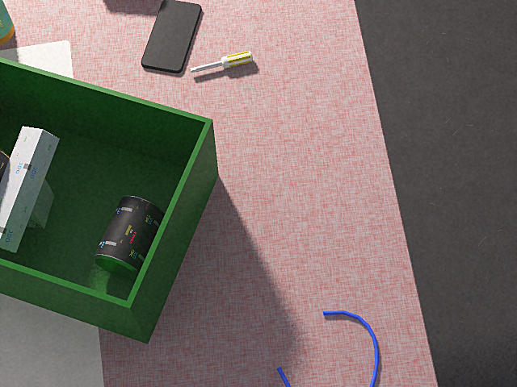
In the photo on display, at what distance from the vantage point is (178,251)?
1124 mm

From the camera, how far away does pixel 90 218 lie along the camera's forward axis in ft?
3.933

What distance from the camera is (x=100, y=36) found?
1.366m

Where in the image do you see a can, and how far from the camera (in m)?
[129,236], 1.105 m

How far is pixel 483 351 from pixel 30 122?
134.4 centimetres

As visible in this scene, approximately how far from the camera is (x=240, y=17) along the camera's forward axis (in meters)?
1.384

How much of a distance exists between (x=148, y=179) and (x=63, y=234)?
0.161 meters

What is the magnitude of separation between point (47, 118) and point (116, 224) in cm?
25.9

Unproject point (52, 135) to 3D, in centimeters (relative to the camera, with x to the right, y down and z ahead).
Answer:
(-31.1, -8.7, 113.1)

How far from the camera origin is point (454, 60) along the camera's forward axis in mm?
2439

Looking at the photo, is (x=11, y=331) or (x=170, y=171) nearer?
(x=11, y=331)

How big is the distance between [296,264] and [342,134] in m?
0.249

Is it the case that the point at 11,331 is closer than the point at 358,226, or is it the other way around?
the point at 11,331

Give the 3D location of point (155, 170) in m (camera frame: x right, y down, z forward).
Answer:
(-0.169, -0.038, 1.237)

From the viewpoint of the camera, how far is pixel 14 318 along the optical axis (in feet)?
3.700

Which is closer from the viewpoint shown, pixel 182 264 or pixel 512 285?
pixel 182 264

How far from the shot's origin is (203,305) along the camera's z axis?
1136mm

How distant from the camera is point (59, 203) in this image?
121.1 centimetres
